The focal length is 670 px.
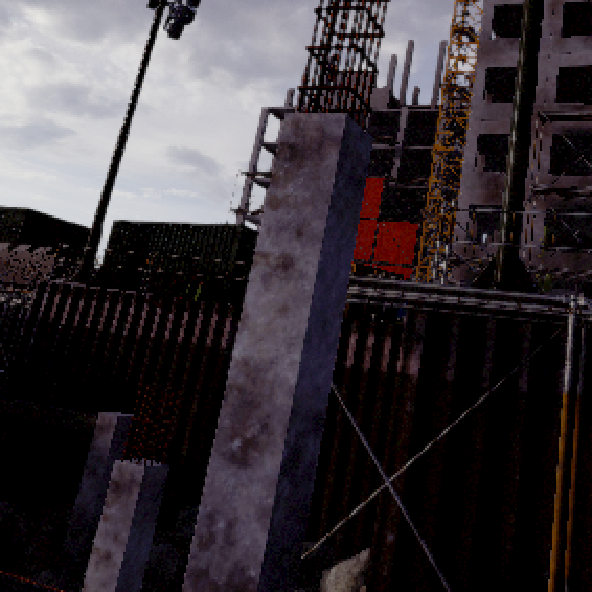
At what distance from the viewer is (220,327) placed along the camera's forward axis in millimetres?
20914

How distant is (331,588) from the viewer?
1434 cm

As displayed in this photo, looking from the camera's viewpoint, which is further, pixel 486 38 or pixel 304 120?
pixel 486 38

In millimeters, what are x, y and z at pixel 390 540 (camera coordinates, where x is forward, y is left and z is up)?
(9362, -1291, -3086)

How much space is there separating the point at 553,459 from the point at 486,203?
87.8 ft

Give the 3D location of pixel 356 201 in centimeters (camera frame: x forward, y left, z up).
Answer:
(591, -54, 85)

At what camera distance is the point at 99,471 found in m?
18.8

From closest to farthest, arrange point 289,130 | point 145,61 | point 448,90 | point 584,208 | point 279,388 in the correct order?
point 279,388 → point 289,130 → point 145,61 → point 584,208 → point 448,90

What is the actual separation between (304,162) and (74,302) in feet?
63.2

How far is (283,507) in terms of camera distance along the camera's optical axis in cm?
543

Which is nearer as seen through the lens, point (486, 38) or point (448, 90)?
point (486, 38)

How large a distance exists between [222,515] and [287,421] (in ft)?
2.64

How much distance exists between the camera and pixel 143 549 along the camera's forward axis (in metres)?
12.3

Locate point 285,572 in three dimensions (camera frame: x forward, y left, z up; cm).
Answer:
(559, 2, -199)

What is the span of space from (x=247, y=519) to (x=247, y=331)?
1.34 m

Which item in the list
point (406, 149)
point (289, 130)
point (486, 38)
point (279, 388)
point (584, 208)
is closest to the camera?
point (279, 388)

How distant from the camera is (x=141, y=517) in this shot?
39.8 ft

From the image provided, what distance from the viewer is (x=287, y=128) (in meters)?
5.79

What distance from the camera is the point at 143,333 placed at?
22.1 meters

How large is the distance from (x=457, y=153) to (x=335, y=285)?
4465 cm

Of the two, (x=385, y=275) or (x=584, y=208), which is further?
(x=584, y=208)

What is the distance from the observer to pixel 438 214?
46.4 meters

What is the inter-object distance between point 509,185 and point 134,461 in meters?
7.64
